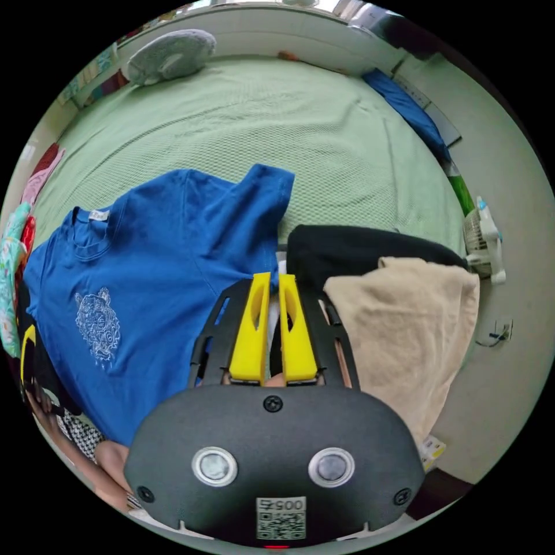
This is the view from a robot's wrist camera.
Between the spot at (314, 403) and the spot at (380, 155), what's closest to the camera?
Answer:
the spot at (314, 403)
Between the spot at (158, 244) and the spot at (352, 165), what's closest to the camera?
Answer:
the spot at (158, 244)
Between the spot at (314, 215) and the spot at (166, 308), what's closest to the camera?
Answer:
the spot at (166, 308)
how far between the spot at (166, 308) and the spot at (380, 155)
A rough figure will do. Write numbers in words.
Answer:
forty-nine centimetres
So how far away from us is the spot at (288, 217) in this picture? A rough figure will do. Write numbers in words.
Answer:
twenty centimetres
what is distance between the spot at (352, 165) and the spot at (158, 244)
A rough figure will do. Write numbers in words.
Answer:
thirty-four centimetres
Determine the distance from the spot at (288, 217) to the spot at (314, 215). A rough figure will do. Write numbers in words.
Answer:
four centimetres
